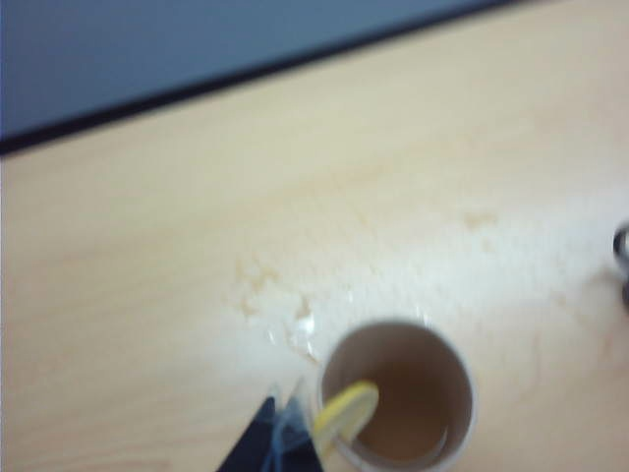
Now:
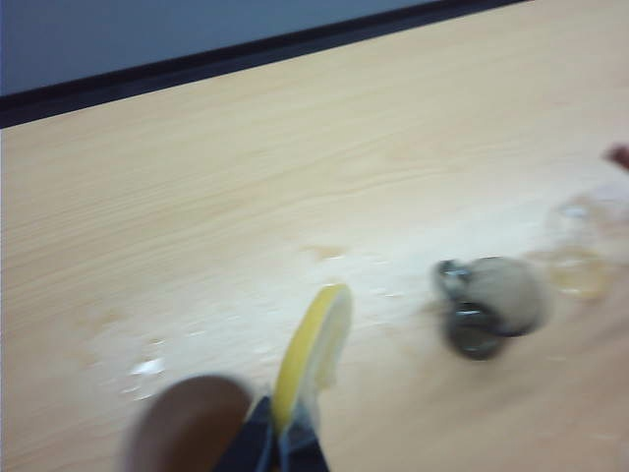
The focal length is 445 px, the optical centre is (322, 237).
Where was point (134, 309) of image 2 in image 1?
[288, 269]
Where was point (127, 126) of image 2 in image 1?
[270, 102]
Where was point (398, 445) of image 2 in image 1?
[576, 421]
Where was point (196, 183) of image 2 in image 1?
[338, 153]
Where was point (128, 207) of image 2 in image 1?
[276, 176]
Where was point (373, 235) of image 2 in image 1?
[531, 202]
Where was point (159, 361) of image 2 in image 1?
[315, 318]
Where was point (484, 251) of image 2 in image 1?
out of view
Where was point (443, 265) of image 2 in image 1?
[628, 229]
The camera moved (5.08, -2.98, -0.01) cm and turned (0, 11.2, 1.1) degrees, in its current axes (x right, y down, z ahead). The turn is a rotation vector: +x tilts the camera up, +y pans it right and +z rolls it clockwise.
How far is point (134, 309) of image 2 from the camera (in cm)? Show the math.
In image 1: (288, 269)
Lens distortion: small
With the camera's turn undone = (288, 269) rotated by (0, -11.2, -1.1) degrees = (199, 272)
Disparity in x = 199 - 134 = 65 px
Pixels from centre = 199 - 322 = -123 px
Depth = (focal length · move right - pixels from centre · move ahead) / disparity = (445 · 5.08 - (-123) · (-0.01)) / 65 = (2260.6 - 1.23) / 65 = 2259.37 / 65 = 34.8 cm
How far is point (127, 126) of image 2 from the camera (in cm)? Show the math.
In image 1: (270, 102)
Lens distortion: small
With the camera's turn undone = (270, 102) rotated by (0, -11.2, -1.1) degrees = (176, 98)
Disparity in x = 176 - 127 = 49 px
Pixels from centre = 176 - 322 = -146 px
Depth = (focal length · move right - pixels from centre · move ahead) / disparity = (445 · 5.08 - (-146) · (-0.01)) / 49 = (2260.6 - 1.46) / 49 = 2259.14 / 49 = 46.1 cm
